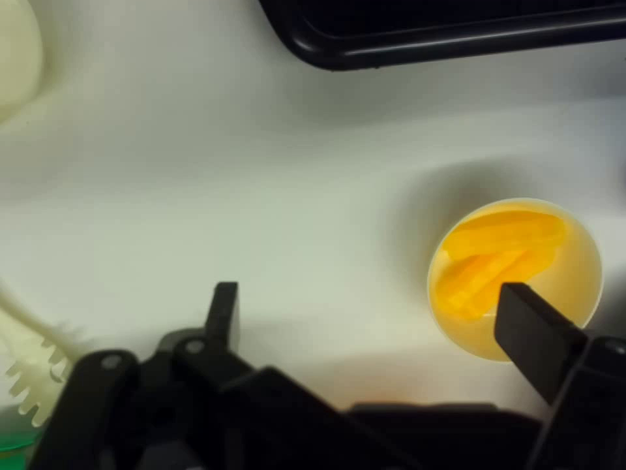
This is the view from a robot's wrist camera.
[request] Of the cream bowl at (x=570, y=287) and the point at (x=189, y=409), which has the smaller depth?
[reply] The point at (x=189, y=409).
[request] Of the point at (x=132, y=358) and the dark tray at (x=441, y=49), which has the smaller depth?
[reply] The point at (x=132, y=358).
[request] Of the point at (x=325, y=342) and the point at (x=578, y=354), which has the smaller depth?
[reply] The point at (x=578, y=354).
